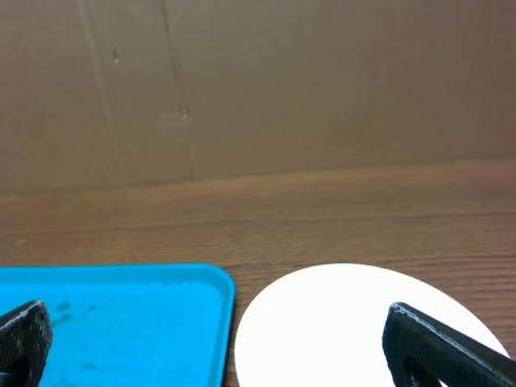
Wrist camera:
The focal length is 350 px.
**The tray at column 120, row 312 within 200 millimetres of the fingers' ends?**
no

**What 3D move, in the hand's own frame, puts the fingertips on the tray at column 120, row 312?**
98 millimetres left; 190 millimetres down; 202 millimetres forward

